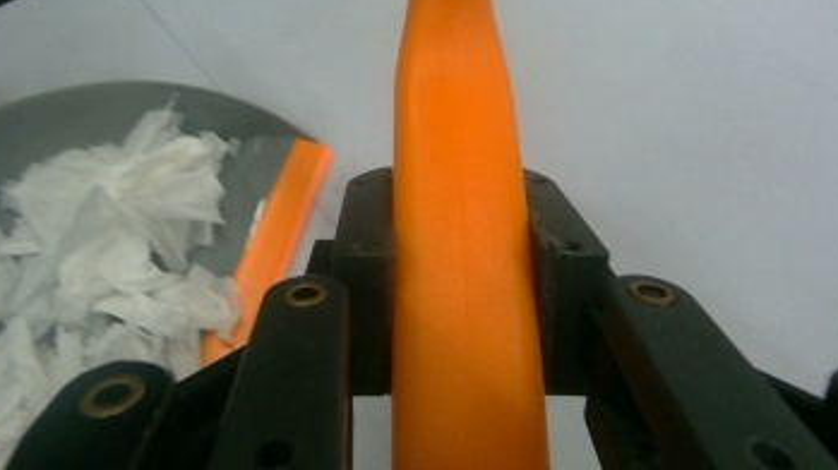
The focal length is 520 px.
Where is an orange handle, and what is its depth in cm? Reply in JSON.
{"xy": [469, 404], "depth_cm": 7.3}
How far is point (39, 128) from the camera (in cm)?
25.0
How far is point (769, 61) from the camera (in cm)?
22.9
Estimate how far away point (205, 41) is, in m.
0.283
